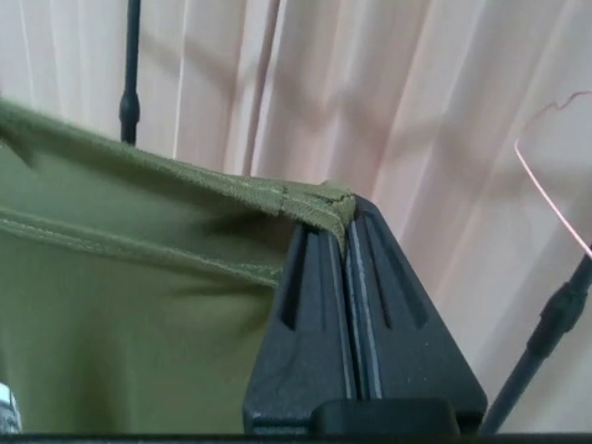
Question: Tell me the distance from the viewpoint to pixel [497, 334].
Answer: 77.7 cm.

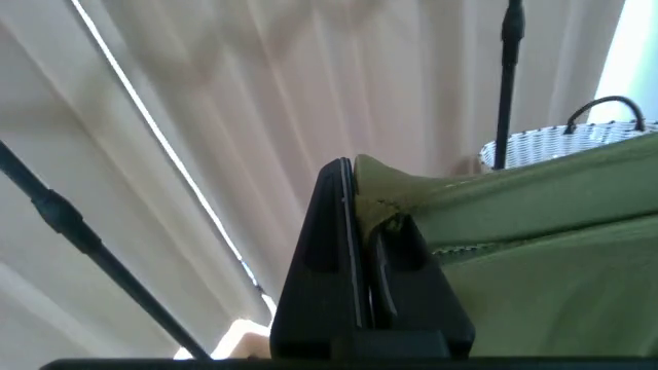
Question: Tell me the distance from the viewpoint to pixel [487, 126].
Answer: 104.8 cm.

